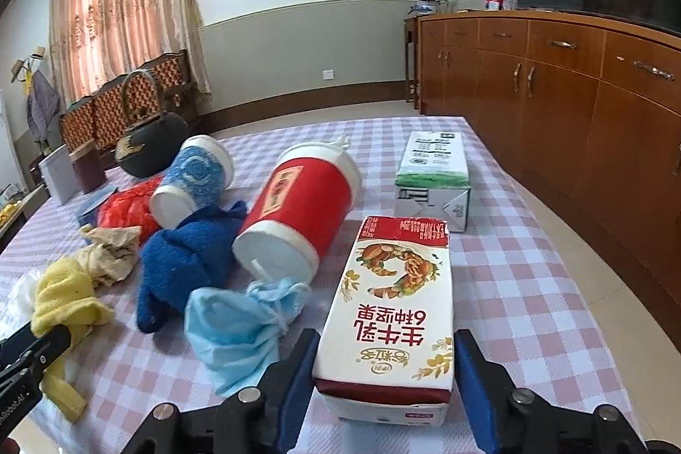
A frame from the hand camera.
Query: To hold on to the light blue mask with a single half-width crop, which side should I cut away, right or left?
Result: Right
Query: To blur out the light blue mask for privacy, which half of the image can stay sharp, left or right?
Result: Right
